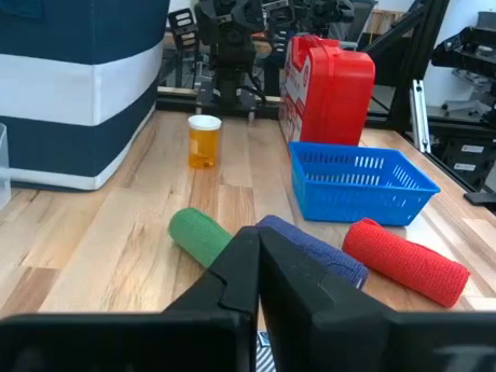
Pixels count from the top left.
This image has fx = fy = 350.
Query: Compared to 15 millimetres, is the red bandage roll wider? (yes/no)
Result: yes
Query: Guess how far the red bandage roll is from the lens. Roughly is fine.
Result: 309 millimetres
